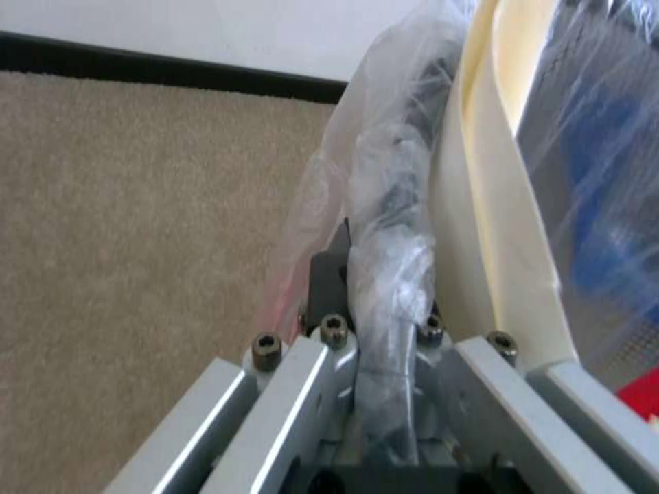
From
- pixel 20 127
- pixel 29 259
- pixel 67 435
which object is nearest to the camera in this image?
pixel 67 435

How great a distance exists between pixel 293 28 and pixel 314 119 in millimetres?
162

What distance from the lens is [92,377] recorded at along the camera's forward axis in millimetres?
421

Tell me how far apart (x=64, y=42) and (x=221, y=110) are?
0.25m

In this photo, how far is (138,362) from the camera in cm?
44.9

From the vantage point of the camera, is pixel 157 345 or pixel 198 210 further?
pixel 198 210

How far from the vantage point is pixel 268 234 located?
24.21 inches

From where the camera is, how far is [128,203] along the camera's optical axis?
1.767ft

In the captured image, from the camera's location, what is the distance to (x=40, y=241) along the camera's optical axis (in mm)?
467

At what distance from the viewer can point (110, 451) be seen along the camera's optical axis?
1.309ft

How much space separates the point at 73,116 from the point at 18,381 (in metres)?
0.33

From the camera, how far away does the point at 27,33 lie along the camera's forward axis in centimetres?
50.7

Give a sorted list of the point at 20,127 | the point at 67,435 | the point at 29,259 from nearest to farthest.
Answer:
the point at 67,435 < the point at 29,259 < the point at 20,127

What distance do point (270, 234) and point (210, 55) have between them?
272 mm

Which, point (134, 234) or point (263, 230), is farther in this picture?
point (263, 230)

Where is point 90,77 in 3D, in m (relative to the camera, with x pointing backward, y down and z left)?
(-0.576, -0.219, 0.411)

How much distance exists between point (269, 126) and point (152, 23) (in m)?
0.24

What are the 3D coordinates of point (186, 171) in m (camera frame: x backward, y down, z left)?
(-0.603, -0.100, 0.256)

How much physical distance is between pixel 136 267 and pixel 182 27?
312 millimetres

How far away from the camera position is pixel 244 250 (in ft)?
1.92

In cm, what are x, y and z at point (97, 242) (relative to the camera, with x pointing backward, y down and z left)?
(-49.5, -0.4, 34.3)

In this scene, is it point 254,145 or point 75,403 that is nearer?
point 75,403

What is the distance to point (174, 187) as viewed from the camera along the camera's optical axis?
1.909ft
